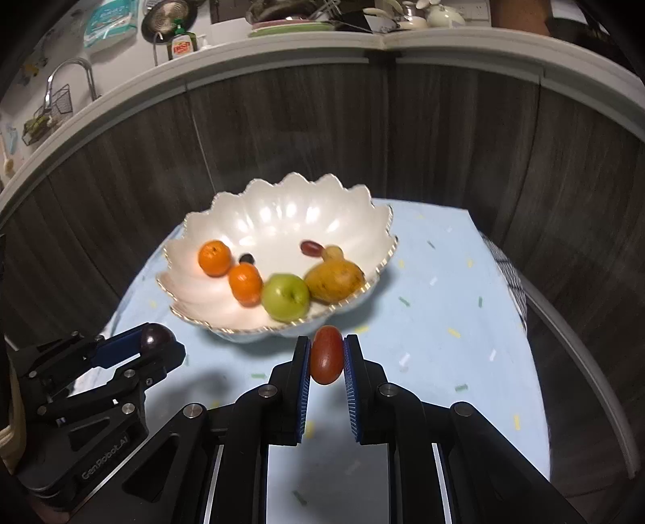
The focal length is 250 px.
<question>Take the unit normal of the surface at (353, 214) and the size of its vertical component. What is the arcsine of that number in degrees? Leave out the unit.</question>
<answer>36</answer>
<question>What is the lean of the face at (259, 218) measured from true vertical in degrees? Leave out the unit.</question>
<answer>45</answer>
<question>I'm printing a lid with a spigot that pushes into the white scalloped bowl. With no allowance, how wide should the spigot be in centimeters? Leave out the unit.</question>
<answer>26</answer>
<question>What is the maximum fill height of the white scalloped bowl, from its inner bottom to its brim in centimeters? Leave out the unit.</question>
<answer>6</answer>
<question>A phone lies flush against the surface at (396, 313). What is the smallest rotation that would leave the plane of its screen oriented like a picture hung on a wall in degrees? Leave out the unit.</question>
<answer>90</answer>
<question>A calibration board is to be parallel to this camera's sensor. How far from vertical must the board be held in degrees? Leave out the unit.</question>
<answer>42</answer>
